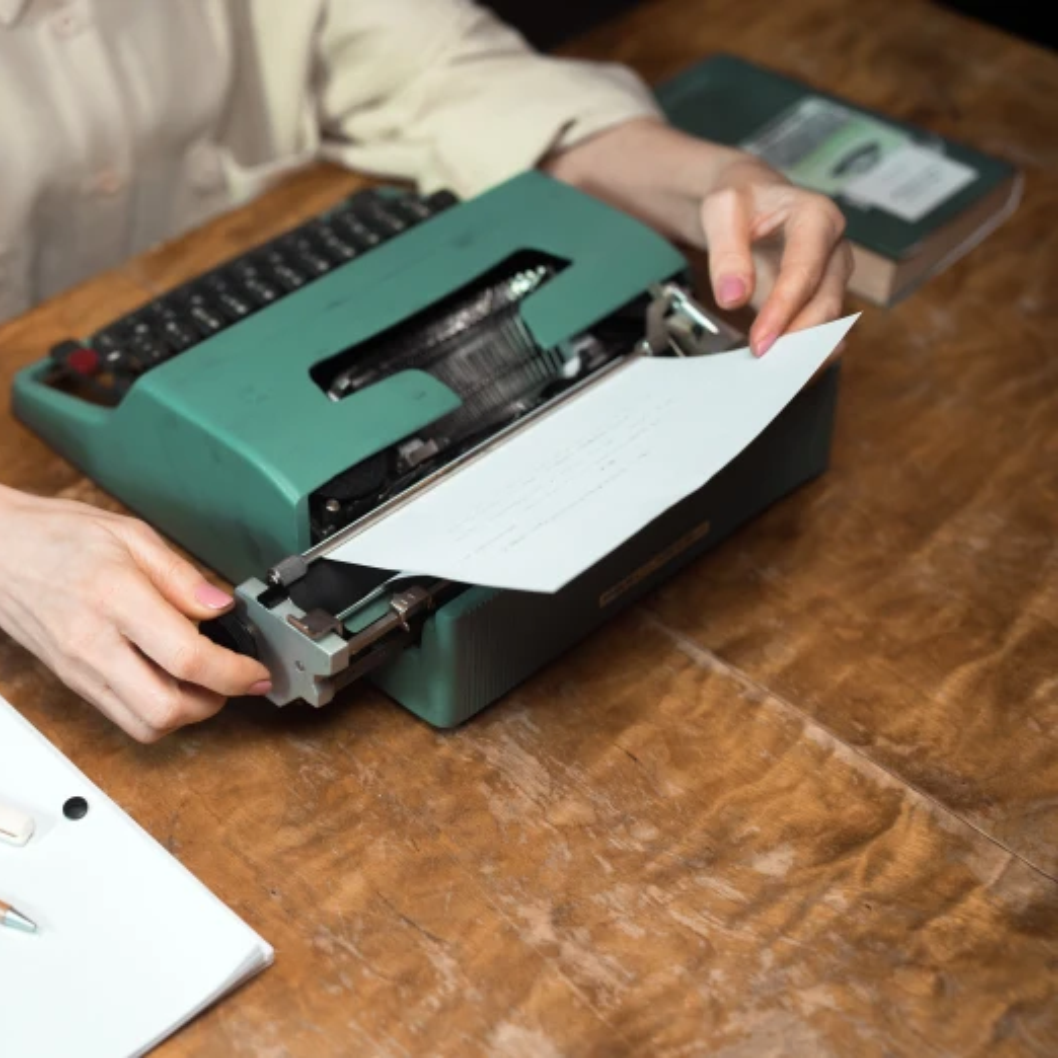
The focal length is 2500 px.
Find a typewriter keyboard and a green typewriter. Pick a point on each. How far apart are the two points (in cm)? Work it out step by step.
Typewriter keyboard: at (236, 290), depth ≈ 119.0 cm
Green typewriter: at (396, 416), depth ≈ 108.4 cm
Difference in the image plane ≈ 9.6 cm
Depth difference = 119.0 - 108.4 = 10.6 cm
Straight-line distance = √(difference in the image plane² + depth difference²) = √(9.6² + 10.6²) = 14.3 cm
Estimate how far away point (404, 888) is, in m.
1.013
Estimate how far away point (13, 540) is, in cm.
107.4
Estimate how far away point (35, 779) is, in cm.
104.6
